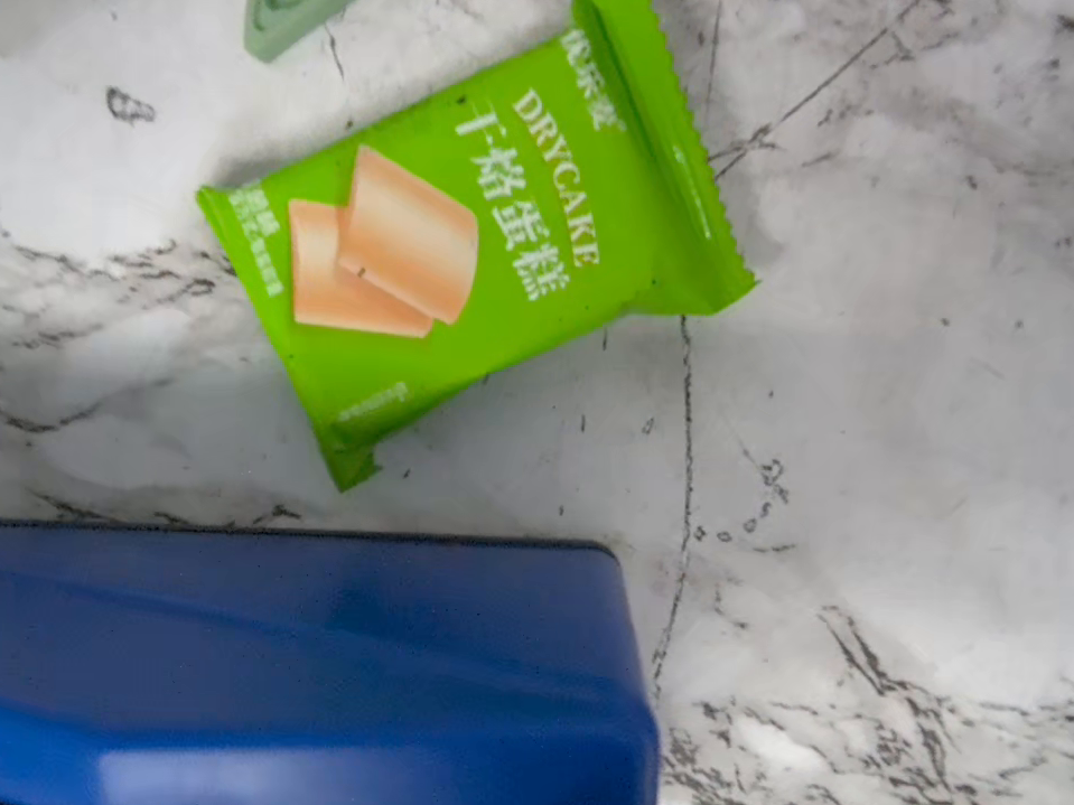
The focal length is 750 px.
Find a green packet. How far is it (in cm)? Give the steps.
Location: (515, 215)
Endpoints: (264, 328), (691, 121)
Span in pixels = sqrt((691 - 264)^2 + (328 - 121)^2) = 475 px
True span: about 7.5 cm
Distance from the camera = focal length * true span / span in pixels = 750 * 7.5 / 475 = 11.8 cm
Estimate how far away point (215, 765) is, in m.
0.082
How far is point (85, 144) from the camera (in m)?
0.132
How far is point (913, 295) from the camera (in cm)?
13.5
